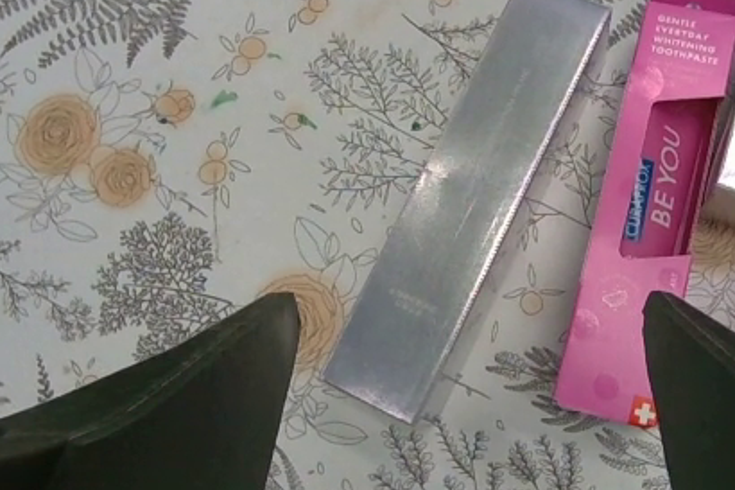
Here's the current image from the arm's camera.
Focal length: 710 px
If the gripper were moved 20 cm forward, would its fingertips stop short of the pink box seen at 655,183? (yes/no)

no

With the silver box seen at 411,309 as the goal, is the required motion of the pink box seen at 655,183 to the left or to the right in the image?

left

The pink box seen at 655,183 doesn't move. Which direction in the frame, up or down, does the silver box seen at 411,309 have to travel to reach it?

up

